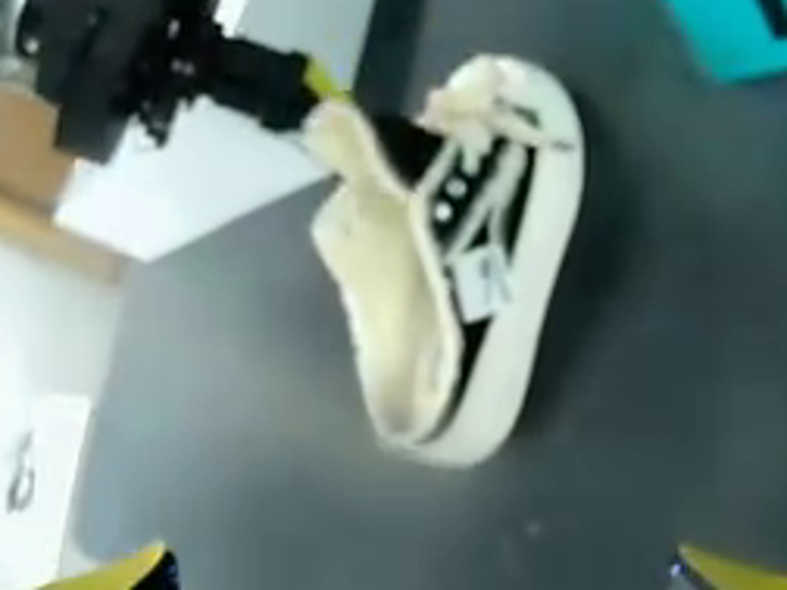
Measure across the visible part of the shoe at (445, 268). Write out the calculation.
Actual size ≈ 12.8 cm
Opposite edges: (344, 298), (569, 234)
Apparent size = sqrt((569 - 344)^2 + (298 - 234)^2) = 234 px
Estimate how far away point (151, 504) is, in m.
0.598
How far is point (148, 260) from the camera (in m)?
0.806
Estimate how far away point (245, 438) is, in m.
0.525
